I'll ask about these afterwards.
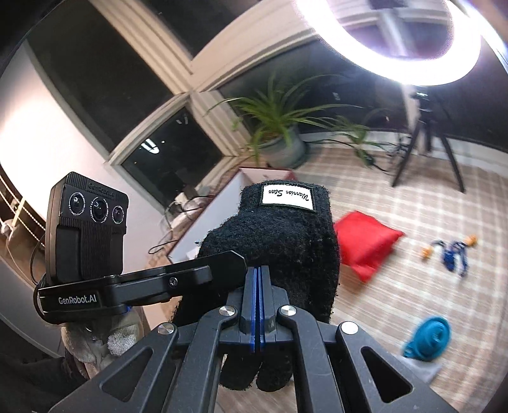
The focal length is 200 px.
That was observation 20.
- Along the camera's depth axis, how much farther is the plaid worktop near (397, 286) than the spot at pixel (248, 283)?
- 127mm
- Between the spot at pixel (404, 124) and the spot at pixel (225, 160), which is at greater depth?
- the spot at pixel (225, 160)
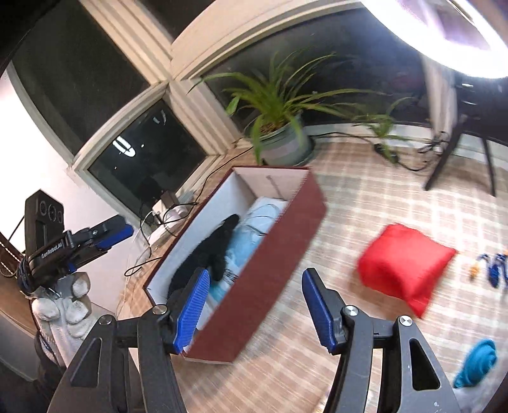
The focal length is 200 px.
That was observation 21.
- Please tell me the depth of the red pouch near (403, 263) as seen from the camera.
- 175mm
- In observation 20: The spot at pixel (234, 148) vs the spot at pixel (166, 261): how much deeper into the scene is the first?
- 195mm
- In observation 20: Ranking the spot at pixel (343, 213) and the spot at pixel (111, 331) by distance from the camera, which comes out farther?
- the spot at pixel (343, 213)
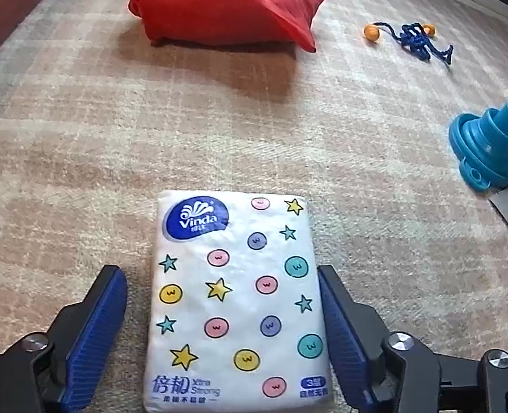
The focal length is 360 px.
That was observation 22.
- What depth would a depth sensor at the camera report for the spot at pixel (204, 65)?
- 200mm
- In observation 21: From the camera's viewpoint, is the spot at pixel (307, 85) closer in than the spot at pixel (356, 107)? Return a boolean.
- false
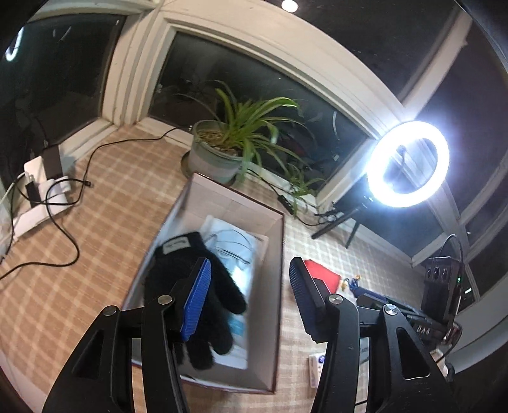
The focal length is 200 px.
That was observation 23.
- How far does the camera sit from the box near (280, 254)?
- 303mm
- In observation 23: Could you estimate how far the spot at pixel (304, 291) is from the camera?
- 87mm
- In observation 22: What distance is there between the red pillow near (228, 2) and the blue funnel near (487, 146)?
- 180mm
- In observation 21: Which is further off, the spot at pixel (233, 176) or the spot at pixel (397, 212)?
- the spot at pixel (233, 176)
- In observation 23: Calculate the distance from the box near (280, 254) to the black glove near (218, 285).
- 113mm
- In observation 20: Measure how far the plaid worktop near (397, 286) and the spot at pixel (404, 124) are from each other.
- 393mm
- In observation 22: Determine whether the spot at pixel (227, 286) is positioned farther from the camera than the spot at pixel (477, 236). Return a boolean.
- false
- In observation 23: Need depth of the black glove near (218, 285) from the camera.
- 235mm
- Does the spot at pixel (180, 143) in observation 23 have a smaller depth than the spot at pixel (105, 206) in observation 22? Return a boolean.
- false
